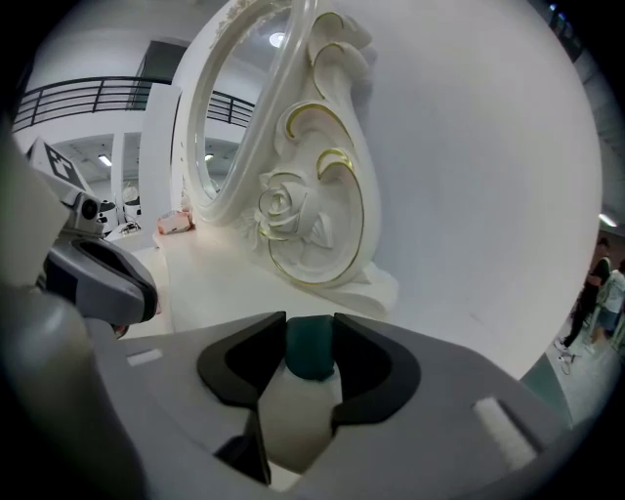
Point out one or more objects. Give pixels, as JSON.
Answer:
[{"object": "white bottle", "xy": [303, 386]}]

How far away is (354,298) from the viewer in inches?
4.81

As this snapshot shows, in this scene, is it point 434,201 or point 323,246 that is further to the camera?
point 323,246

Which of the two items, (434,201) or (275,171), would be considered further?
(275,171)

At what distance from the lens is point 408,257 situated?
101 millimetres

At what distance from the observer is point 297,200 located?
0.409ft

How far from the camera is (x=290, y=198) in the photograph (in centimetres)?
12.7

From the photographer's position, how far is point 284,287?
17.6 cm

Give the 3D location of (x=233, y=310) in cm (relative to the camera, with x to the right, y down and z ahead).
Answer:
(-8.1, 6.7, 13.6)

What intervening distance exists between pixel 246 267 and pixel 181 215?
0.37 metres

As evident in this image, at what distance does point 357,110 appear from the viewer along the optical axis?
0.313ft

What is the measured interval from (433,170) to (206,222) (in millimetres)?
380

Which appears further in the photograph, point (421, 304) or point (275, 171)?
point (275, 171)

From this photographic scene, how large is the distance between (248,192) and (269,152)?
0.204 ft

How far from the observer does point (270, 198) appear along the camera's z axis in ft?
0.46

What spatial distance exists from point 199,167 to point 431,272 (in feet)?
1.87

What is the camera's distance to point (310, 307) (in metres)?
0.14

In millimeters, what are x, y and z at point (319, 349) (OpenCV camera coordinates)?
(5, 67, 84)
